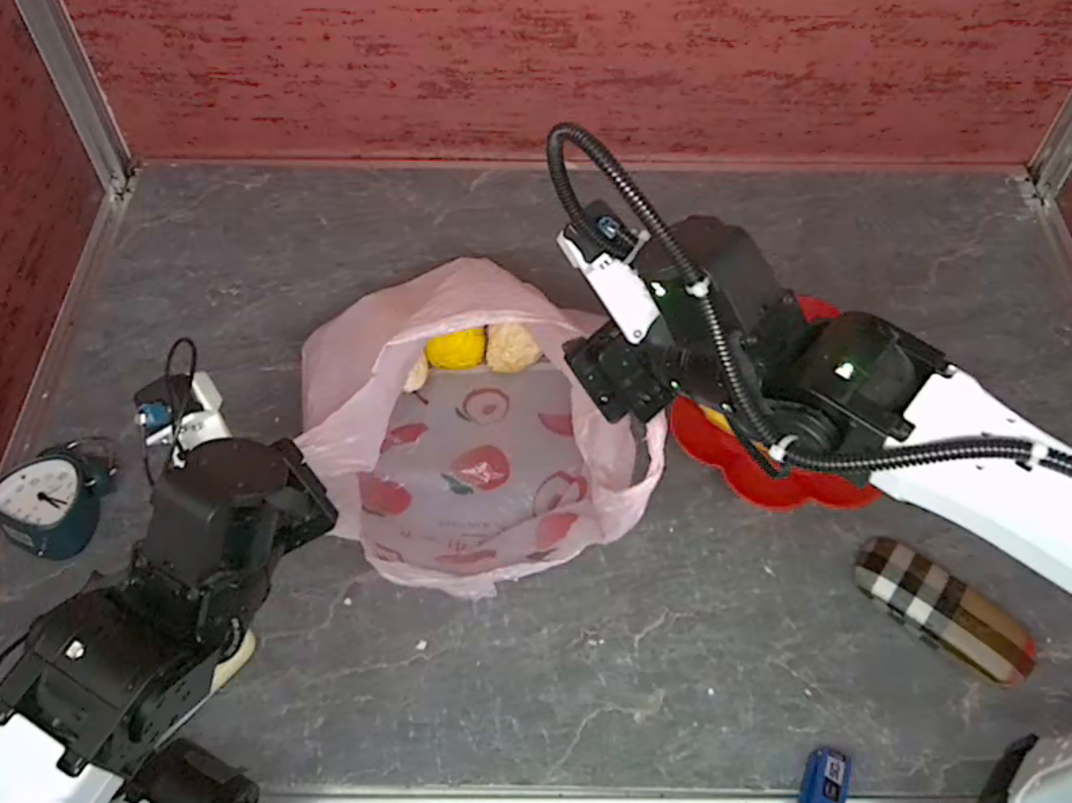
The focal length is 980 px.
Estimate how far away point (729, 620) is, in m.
0.883
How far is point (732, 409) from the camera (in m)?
0.572
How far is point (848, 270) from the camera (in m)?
1.148
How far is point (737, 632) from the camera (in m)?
0.877
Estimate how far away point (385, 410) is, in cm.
81.2
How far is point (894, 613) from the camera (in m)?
0.867
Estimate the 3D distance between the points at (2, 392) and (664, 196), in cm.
77.8
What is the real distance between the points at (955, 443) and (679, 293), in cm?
16.0
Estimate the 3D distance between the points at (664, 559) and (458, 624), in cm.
20.0
